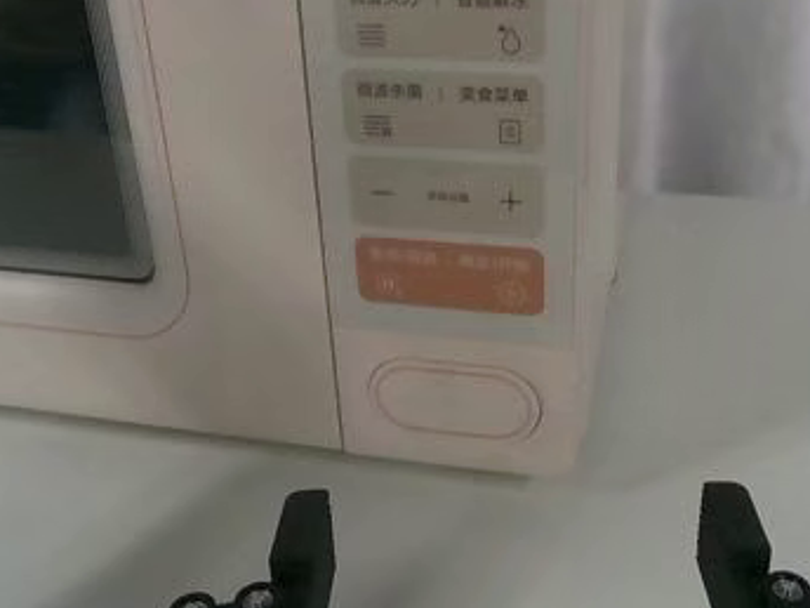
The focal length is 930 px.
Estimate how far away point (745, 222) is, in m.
0.52
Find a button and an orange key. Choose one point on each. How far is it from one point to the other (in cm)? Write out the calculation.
Button: pixel (457, 399), depth ≈ 30.5 cm
Orange key: pixel (448, 279), depth ≈ 28.6 cm
Offset across the image ≈ 4.1 cm
Depth offset = 30.5 − 28.6 = 1.9 cm
Total distance = √(offset across the image² + depth offset²) = √(4.1² + 1.9²) = 4.5 cm
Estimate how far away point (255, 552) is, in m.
0.30
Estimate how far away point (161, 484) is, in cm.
33.2
